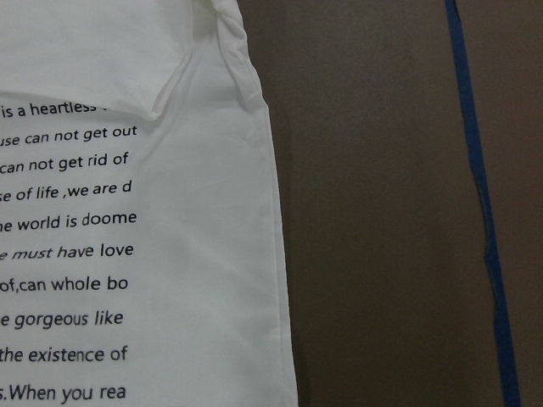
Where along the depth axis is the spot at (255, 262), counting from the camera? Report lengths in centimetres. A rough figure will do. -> Somewhere near 26 cm.
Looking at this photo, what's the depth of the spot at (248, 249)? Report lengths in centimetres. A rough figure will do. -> Around 26 cm.
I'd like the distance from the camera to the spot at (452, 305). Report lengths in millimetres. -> 246 mm from the camera.
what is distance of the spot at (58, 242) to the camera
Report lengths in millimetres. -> Looks like 270 mm.
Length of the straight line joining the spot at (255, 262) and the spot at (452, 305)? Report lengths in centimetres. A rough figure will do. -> 13 cm
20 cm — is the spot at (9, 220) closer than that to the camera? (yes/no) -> No.
